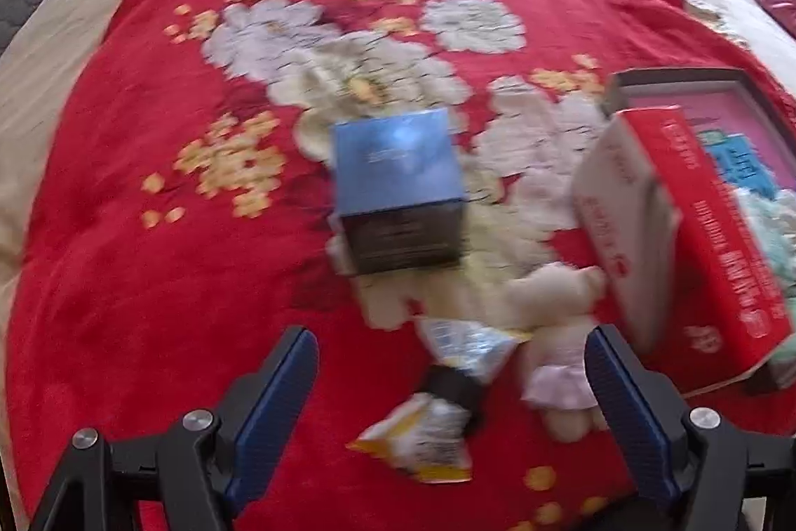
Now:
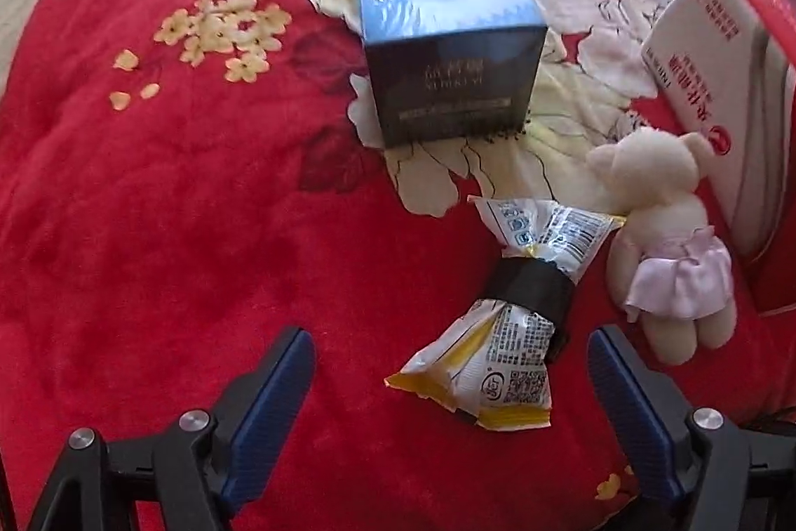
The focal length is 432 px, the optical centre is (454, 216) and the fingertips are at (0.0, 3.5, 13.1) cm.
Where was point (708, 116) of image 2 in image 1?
[614, 245]
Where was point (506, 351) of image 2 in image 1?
[431, 428]
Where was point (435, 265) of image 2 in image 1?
[388, 366]
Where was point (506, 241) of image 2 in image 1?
[434, 353]
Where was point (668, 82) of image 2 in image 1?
[585, 215]
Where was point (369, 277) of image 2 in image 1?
[340, 373]
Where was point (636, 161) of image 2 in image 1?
[538, 294]
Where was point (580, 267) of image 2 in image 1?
[491, 371]
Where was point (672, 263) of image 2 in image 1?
[562, 369]
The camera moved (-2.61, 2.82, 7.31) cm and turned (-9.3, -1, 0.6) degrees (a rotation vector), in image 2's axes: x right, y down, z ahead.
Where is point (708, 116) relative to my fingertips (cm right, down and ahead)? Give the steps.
In image 1: (614, 245)
Lens distortion: too large to triangulate
Depth: about 20.0 cm
Right of the camera: about 13.7 cm
Down from the camera: about -5.4 cm
From the fingertips = (right, down, depth) - fingertips = (13.7, -5.4, 20.0) - (0.0, 3.5, 13.1) = (13.7, -8.9, 6.9) cm
Would the fingertips close on that exact spot? no
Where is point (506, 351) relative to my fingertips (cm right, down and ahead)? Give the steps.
In image 1: (431, 428)
Lens distortion: too large to triangulate
Depth: about 14.8 cm
Right of the camera: about 1.9 cm
Down from the camera: about 4.8 cm
From the fingertips = (right, down, depth) - fingertips = (1.9, 4.8, 14.8) - (0.0, 3.5, 13.1) = (1.9, 1.3, 1.7) cm
Would the fingertips close on that exact spot? maybe
